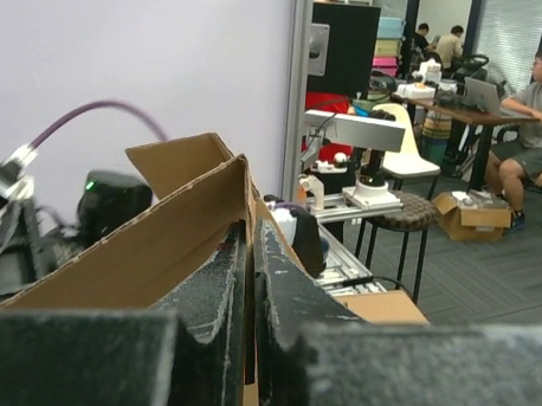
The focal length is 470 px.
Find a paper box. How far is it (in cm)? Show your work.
Location: (476, 218)
Edge pixels: (472, 195), (472, 239)
Apparent size = 239 − 195 = 44 px
Physical size ≈ 28.6 cm
Depth = focal length × physical size ÷ apparent size = 470 × 28.6 ÷ 44 = 305.5 cm
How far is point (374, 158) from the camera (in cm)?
156.7
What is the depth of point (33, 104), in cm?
76.8
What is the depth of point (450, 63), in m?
4.209
